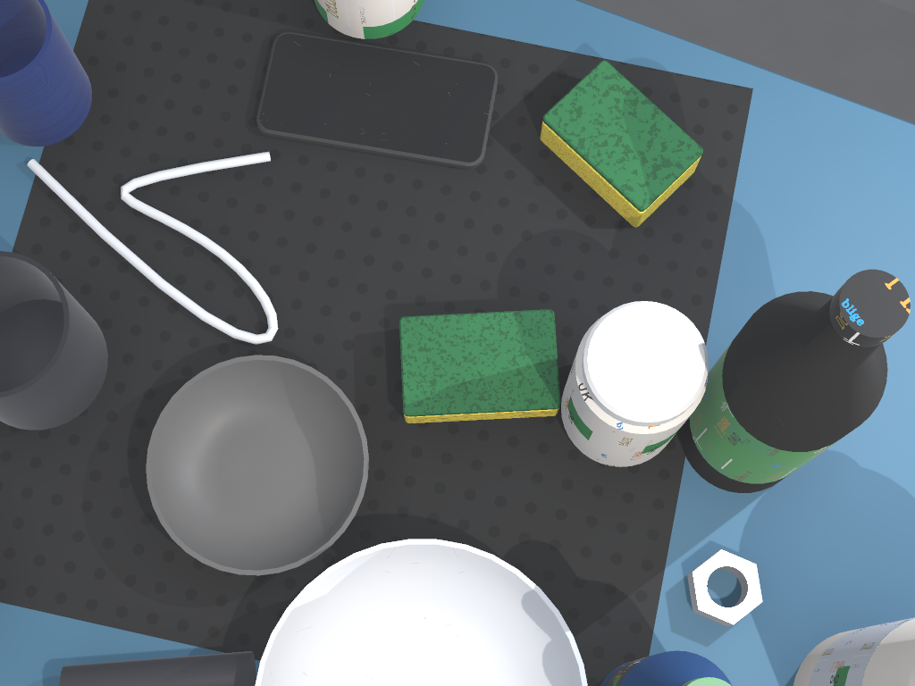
Prompt: Point (597, 190) from the bowl at (257, 464), distance in cm?
Response: 28 cm.

Prompt: how far away is the bottle at (794, 382) from the camera in this shot
Measure in cm.
Response: 70 cm.

Prompt: Estimate the distance that separates the sponge at (479, 366) and the bottle at (794, 382). Measure in cm.
Response: 25 cm.

